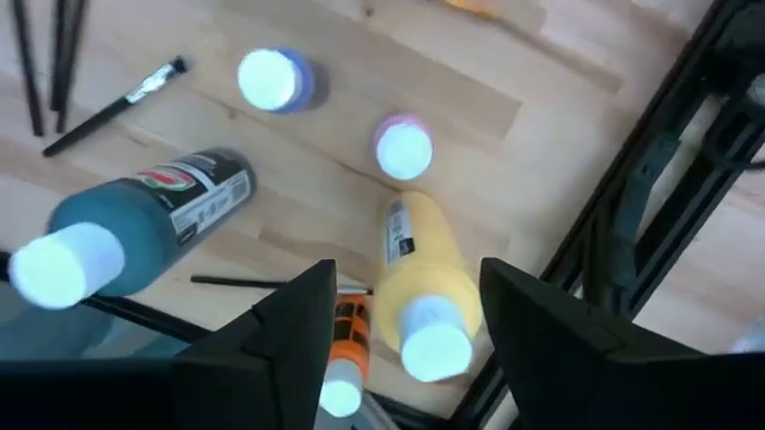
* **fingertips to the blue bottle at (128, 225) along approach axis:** 52 millimetres
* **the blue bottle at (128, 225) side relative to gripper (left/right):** left
